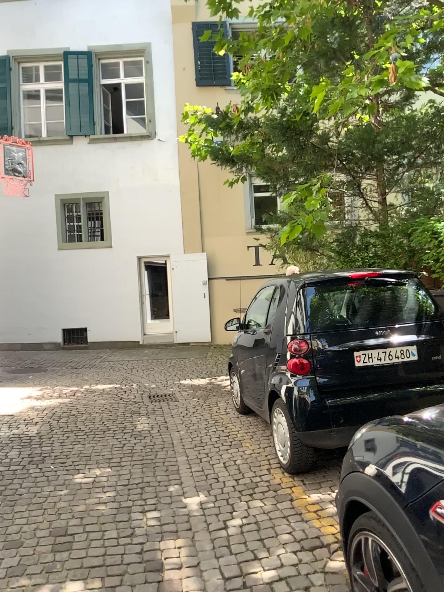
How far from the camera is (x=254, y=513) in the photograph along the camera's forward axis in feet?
10.3

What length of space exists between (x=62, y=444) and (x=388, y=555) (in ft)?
12.1

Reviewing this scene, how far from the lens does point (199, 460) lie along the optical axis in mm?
4203

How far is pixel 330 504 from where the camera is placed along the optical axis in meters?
3.17

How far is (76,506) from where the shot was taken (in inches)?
131

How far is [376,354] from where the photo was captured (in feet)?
12.0

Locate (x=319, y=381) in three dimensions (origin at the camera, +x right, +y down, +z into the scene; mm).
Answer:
(693, 629, 3551)

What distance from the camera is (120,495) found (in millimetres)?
3527

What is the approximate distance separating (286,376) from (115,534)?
63.4 inches

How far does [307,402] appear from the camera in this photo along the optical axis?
3496 mm

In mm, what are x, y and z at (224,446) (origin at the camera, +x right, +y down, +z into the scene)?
(13, 1392, 4512)

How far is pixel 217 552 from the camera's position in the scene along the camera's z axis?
2.71m

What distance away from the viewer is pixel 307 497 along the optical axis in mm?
3305

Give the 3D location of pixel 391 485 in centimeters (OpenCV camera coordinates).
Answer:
(57, 65, 169)
